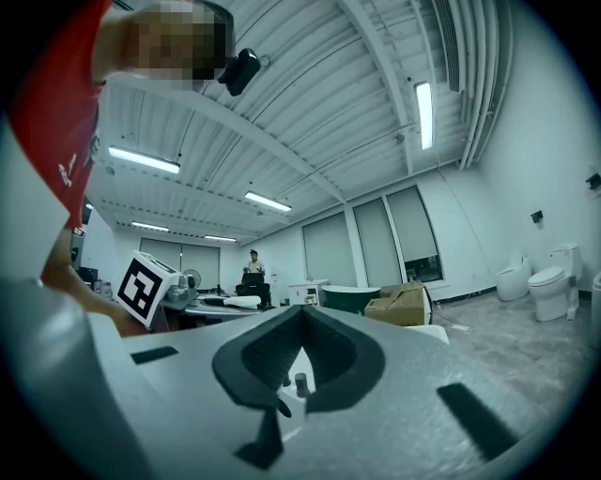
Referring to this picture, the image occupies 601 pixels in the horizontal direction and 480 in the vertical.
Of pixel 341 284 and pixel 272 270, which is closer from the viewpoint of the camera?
pixel 341 284

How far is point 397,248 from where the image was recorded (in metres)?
2.72

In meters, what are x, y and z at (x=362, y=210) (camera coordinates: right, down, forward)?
(1.591, -0.689, 3.458)

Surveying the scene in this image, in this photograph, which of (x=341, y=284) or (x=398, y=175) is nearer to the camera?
(x=398, y=175)

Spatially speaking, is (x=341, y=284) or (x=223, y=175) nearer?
(x=223, y=175)

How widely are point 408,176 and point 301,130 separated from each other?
2432mm

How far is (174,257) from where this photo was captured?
468.5 cm

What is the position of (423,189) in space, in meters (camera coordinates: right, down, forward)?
(2.684, -1.037, 2.448)

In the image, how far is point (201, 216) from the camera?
382.0cm

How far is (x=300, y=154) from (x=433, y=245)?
10.339ft

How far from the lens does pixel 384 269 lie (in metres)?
2.92

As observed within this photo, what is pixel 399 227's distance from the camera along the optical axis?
2.81m

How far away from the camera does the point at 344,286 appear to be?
135.37 inches

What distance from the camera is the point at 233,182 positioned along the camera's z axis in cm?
263.6

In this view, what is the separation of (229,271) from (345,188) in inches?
210.31

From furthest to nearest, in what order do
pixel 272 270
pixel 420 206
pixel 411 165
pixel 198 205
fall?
pixel 272 270 → pixel 198 205 → pixel 420 206 → pixel 411 165

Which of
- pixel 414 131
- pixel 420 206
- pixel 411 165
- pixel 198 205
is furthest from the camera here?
pixel 198 205

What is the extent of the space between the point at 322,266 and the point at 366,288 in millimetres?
1429

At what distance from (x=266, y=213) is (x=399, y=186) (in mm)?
3569

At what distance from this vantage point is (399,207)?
2.85 meters

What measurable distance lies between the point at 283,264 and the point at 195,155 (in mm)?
3966

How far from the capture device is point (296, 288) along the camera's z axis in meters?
3.75

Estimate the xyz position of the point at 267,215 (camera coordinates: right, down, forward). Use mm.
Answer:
(-998, -645, 4063)
